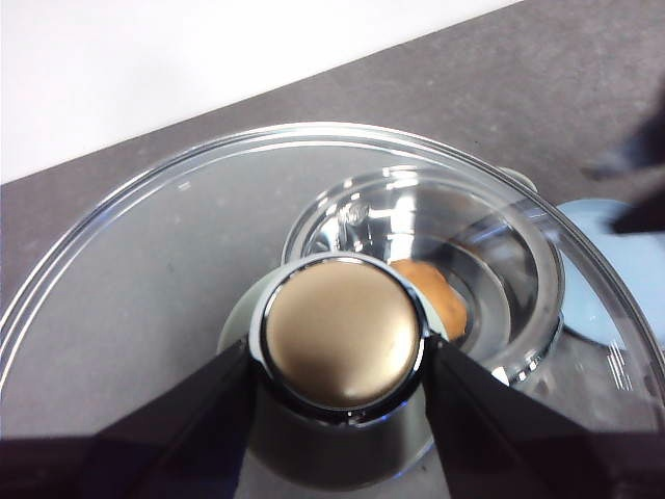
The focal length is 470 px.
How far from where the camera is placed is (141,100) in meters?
0.72

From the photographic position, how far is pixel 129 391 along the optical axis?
0.50 meters

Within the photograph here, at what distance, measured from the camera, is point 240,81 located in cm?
78.2

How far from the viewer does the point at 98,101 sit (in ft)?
2.26

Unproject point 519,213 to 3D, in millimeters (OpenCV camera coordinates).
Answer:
(79, -16, 209)

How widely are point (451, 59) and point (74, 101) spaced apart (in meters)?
0.60

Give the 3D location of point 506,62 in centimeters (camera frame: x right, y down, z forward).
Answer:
(28.1, -31.7, 80.3)

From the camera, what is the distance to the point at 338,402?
3.91 inches

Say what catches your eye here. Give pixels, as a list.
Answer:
- steamer [417, 213]
- glass lid [157, 269]

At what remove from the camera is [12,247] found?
2.113 feet

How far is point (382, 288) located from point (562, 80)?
785 millimetres

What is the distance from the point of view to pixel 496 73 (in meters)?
0.79

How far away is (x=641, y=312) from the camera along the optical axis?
6.78 inches

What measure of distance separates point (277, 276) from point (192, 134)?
70.9 centimetres

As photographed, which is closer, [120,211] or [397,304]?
[397,304]

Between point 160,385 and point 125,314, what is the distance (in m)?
0.11

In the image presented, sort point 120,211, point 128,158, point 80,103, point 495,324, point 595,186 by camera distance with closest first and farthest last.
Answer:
1. point 120,211
2. point 495,324
3. point 595,186
4. point 80,103
5. point 128,158

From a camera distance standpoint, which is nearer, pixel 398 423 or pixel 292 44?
pixel 398 423
